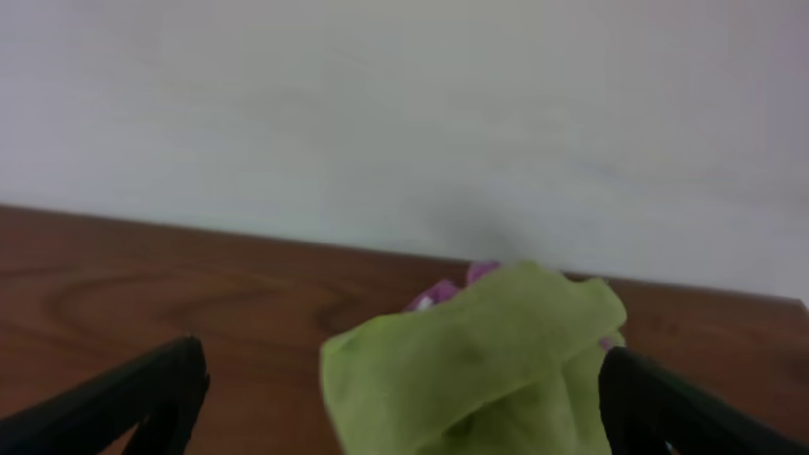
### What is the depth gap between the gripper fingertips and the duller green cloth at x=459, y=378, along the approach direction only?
Approx. 13 centimeters.

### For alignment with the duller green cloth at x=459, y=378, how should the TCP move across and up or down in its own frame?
4 centimeters to the right, 13 centimeters down.

